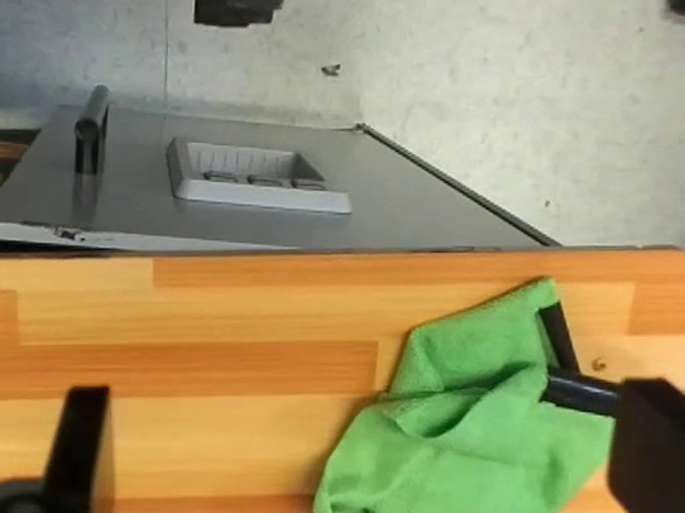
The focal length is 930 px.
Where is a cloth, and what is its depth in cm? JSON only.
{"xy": [458, 454], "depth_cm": 48.9}
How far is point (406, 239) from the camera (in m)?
0.519
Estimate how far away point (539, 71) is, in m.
1.060
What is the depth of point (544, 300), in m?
0.486
